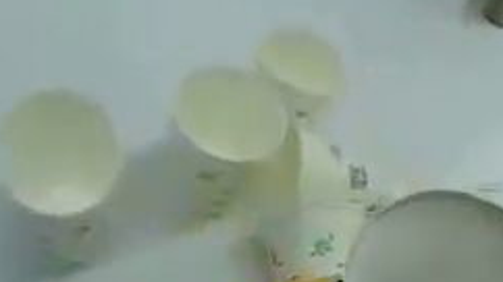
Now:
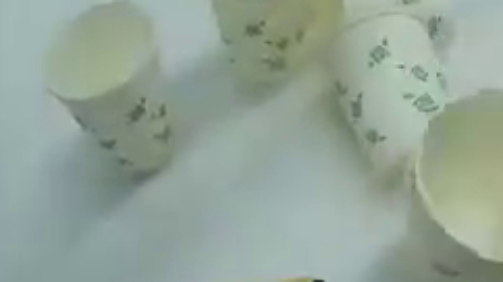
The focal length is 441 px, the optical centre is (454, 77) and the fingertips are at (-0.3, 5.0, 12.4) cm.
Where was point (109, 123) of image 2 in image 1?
[54, 228]
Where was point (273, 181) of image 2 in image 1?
out of view
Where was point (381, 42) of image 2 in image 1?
[327, 236]
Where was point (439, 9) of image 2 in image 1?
[384, 197]
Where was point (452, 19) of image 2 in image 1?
[386, 208]
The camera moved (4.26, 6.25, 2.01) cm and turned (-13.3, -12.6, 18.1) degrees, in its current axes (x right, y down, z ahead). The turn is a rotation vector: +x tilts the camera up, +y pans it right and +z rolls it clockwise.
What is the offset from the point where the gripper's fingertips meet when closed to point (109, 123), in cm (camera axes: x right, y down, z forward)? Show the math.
Match in image 1: (54, 228)
Lens distortion: too large to triangulate
Estimated depth ≈ 16.7 cm
Right of the camera ≈ -17.0 cm
Down from the camera ≈ 2.3 cm
From the fingertips = (right, down, depth) - fingertips = (-17.0, 2.3, 16.7) - (-0.3, 5.0, 12.4) = (-16.7, -2.7, 4.3) cm
Is that point where the fingertips would close? no
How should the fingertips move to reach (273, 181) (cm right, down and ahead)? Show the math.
Match in image 1: out of view, so can't triangulate
Estimated depth ≈ 23.5 cm
Right of the camera ≈ -10.5 cm
Down from the camera ≈ 6.0 cm
From the fingertips = (right, down, depth) - fingertips = (-10.5, 6.0, 23.5) - (-0.3, 5.0, 12.4) = (-10.2, 1.0, 11.1) cm
Is that point where the fingertips would close? no
